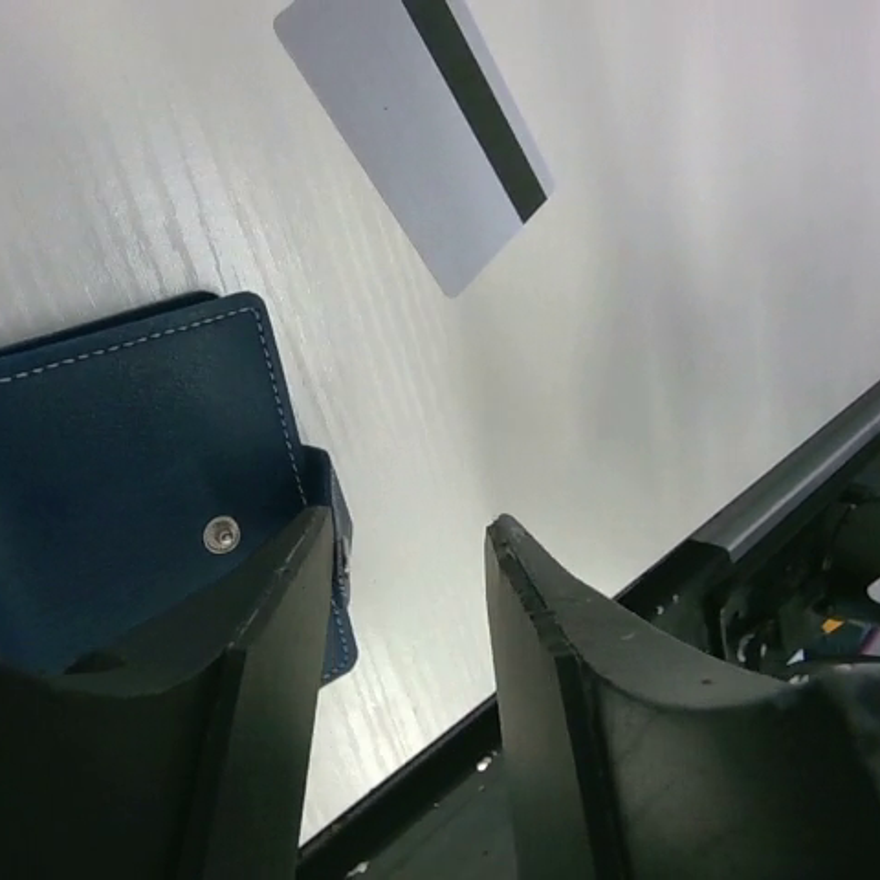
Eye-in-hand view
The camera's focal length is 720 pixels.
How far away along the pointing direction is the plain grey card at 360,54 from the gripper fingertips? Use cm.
10.8 cm
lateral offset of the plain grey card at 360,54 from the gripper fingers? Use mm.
12 mm to the left
